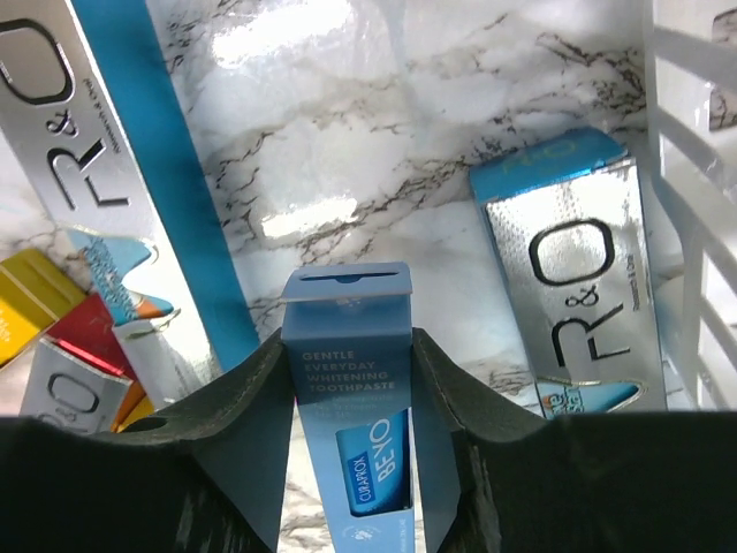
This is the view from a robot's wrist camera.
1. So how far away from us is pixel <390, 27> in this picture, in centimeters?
Estimated at 15.7 cm.
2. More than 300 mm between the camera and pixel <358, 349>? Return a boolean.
false
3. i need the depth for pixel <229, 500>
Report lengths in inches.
Around 2.7 in.
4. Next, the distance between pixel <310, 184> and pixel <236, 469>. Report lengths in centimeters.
About 14.0 cm, straight-line.
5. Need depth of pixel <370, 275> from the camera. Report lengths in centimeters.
About 13.5 cm from the camera.
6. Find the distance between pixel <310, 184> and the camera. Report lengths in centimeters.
It's 19.3 cm away.
